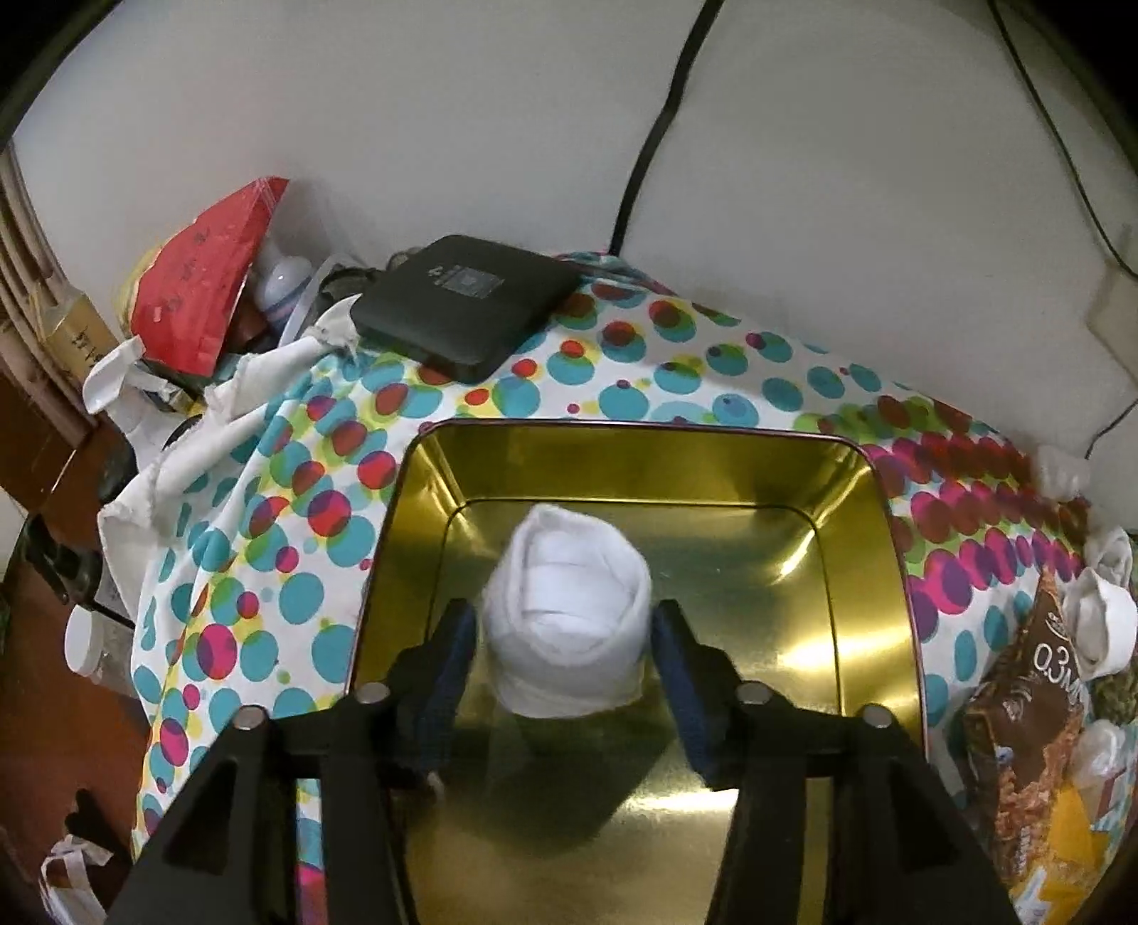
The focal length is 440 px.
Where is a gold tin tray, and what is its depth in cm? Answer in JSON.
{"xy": [559, 820], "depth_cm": 11.5}
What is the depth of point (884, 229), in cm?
15.1
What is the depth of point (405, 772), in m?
0.06
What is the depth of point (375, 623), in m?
0.11
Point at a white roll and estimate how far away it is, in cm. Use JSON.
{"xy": [567, 598], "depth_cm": 10.9}
